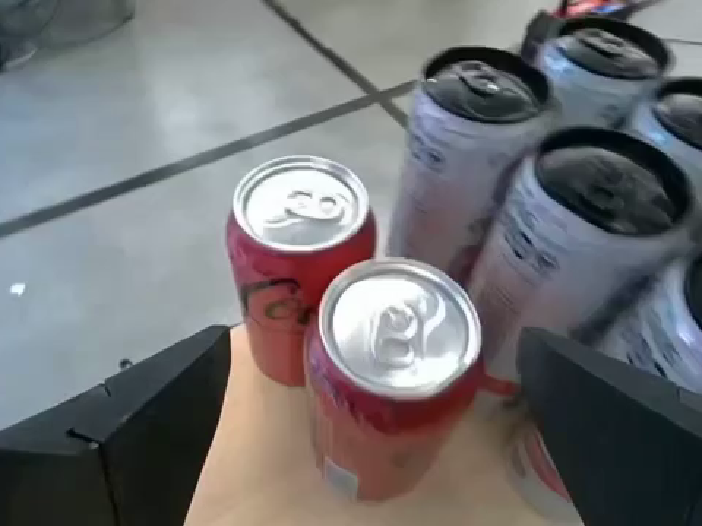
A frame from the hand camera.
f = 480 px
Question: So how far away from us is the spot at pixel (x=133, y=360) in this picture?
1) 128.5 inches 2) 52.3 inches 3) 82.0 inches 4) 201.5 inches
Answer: 2) 52.3 inches

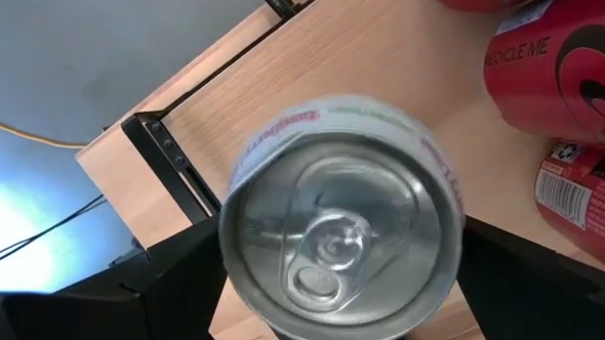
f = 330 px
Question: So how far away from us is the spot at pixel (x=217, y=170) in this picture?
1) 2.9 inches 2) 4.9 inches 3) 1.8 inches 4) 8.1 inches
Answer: 4) 8.1 inches

